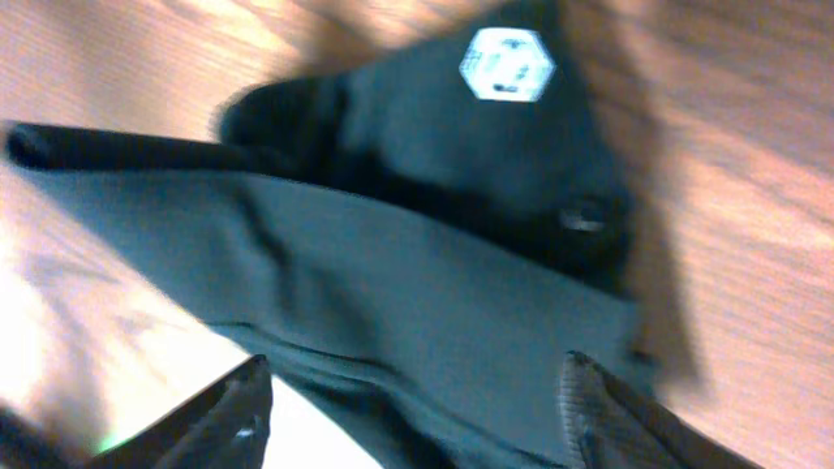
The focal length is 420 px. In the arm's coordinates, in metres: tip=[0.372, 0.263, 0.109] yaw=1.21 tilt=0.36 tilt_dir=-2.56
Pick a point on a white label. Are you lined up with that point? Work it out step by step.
White label: pixel (508, 65)
Spot straight below the gripper: (485, 253)
Offset right in the image ≈ 0.008 m
Offset up in the image ≈ 0.082 m
Image right, in the arm's axes = (cos(yaw), sin(yaw)) = (cos(1.21), sin(1.21)) = (0.353, 0.936)
Image up, in the arm's axes = (-sin(yaw), cos(yaw)) = (-0.936, 0.353)
Move = offset right · image right + offset up · image up = 0.008 · (0.353, 0.936) + 0.082 · (-0.936, 0.353) = (-0.074, 0.036) m
New position = tip + move = (0.372, 0.263) + (-0.074, 0.036) = (0.298, 0.299) m
Length of the move = √((-0.074)² + 0.036²) = 0.082 m
Lined up (within 0.02 m)? 0.082 ≥ 0.02, so no
